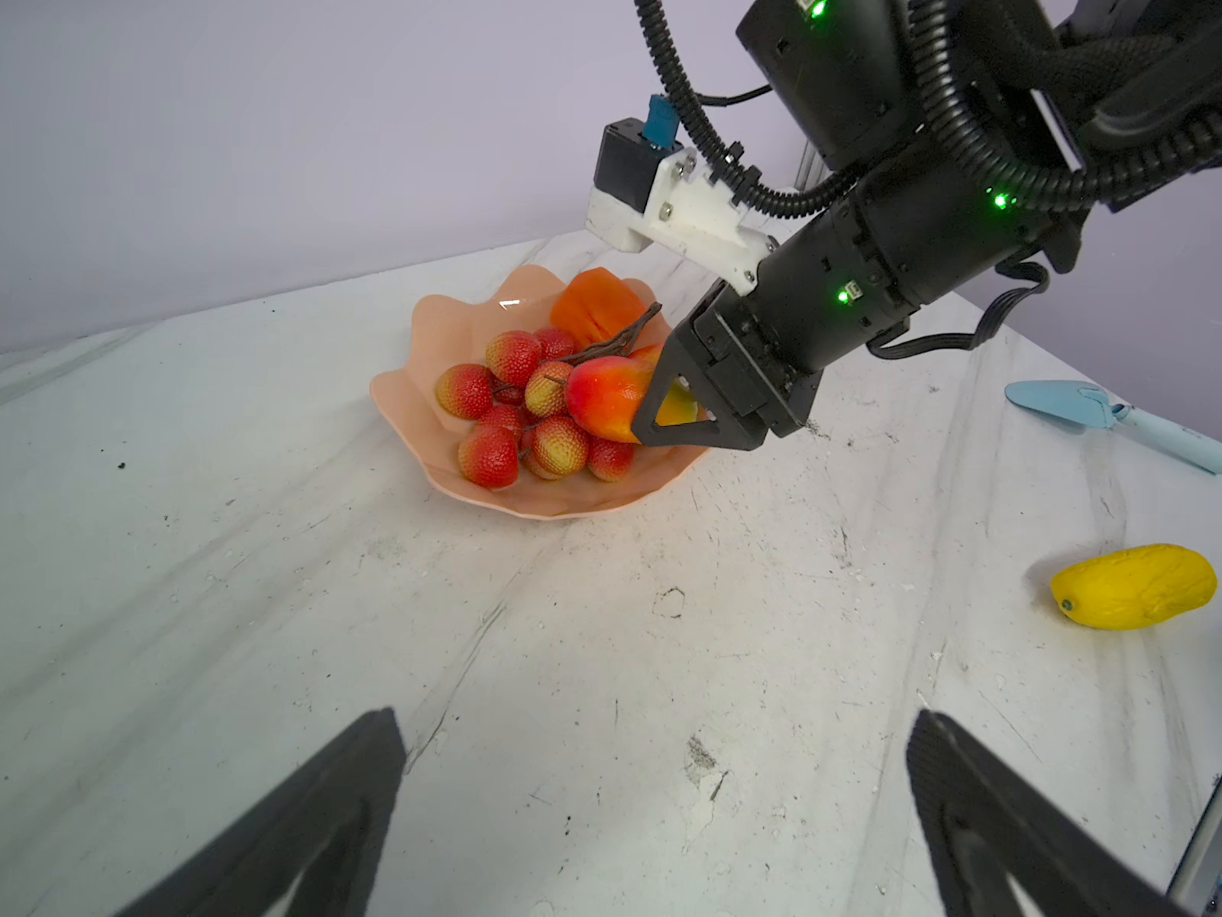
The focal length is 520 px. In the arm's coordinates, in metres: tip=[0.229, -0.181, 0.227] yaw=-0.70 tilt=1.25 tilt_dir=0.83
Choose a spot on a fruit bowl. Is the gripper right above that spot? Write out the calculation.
Fruit bowl: pixel (455, 326)
Spot straight below the gripper: (601, 906)
Offset right in the picture ≈ -0.143 m
Offset up in the picture ≈ 0.332 m
Picture right, in the arm's axes = (cos(yaw), sin(yaw)) = (cos(-0.70), sin(-0.70)) = (0.765, -0.644)
Picture up, in the arm's axes = (-sin(yaw), cos(yaw)) = (0.644, 0.765)
Move = offset right * picture right + offset up * picture up = -0.143 * (0.765, -0.644) + 0.332 * (0.644, 0.765) = (0.104, 0.346) m
Goal = tip + move = (0.229, -0.181) + (0.104, 0.346) = (0.333, 0.165) m
Length of the move = sqrt(0.104^2 + 0.346^2) = 0.361 m
Lined up (within 0.02 m)? 0.361 >= 0.02, so no
